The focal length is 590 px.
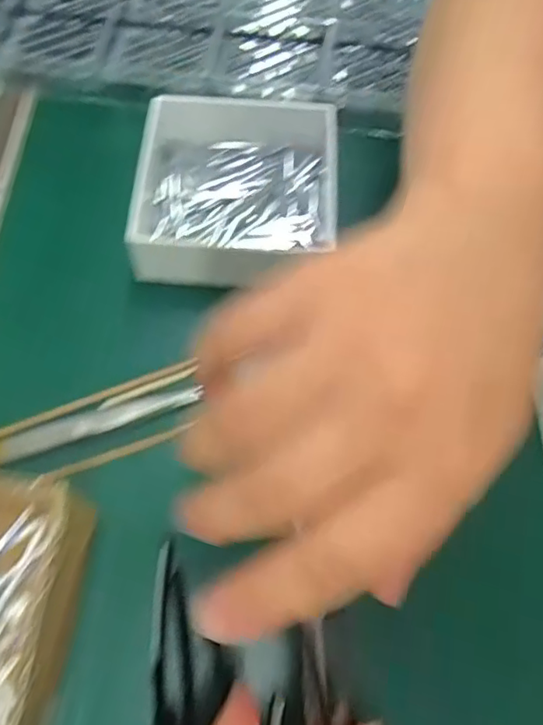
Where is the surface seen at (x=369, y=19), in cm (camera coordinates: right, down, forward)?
(6.5, -23.0, 36.5)

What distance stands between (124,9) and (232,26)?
0.246ft

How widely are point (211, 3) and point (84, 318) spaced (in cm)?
23.3

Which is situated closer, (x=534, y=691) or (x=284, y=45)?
(x=534, y=691)

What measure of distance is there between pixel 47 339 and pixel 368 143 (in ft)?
0.80

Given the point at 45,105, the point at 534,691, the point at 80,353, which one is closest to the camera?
the point at 534,691

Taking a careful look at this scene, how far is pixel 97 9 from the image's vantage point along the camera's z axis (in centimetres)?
35.5

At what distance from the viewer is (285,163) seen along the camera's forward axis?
340 mm

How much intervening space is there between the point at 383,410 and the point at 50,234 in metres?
0.29

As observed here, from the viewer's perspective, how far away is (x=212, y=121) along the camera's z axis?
0.34 metres

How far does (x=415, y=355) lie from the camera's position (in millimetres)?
165

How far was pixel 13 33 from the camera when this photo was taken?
34.2 centimetres

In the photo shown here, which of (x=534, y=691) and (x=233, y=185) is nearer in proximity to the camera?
(x=534, y=691)

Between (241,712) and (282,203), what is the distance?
9.44 inches

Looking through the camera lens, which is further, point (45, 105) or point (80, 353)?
point (80, 353)

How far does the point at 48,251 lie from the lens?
0.37m

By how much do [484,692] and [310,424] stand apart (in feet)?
0.69

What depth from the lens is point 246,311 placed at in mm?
179

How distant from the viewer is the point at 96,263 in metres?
0.38

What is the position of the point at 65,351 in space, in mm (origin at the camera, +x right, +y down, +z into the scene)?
(-141, -10, 392)

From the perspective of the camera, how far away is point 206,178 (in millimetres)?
337

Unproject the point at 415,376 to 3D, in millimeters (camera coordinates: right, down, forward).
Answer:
(37, 2, 162)

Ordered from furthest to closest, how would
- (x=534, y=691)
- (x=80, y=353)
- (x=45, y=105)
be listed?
(x=80, y=353) > (x=45, y=105) > (x=534, y=691)
